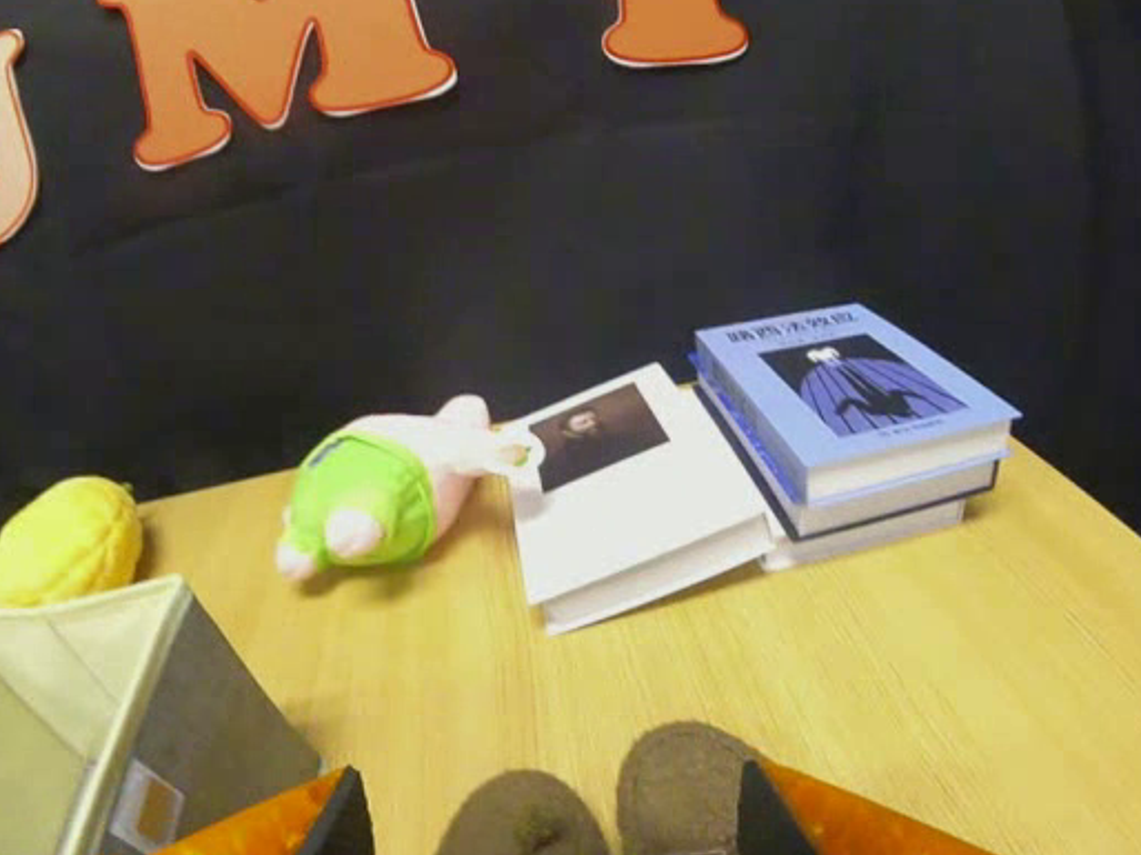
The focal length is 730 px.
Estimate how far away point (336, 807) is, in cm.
12.2
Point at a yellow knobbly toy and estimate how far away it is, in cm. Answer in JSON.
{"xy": [72, 540], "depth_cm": 55.3}
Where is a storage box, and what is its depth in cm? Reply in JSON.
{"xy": [72, 733], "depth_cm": 33.6}
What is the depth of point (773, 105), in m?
0.67
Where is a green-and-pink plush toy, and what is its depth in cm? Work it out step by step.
Pixel: (387, 474)
Edges: (287, 509), (535, 456)
Apparent span = √((535 − 287)² + (509 − 456)²) = 254 px
Physical span ≈ 17.7 cm
Depth = focal length × physical span ÷ apparent span = 730 × 17.7 ÷ 254 = 50.9 cm
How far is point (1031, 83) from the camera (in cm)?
60.2
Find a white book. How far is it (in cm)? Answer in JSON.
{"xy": [644, 518], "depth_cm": 45.9}
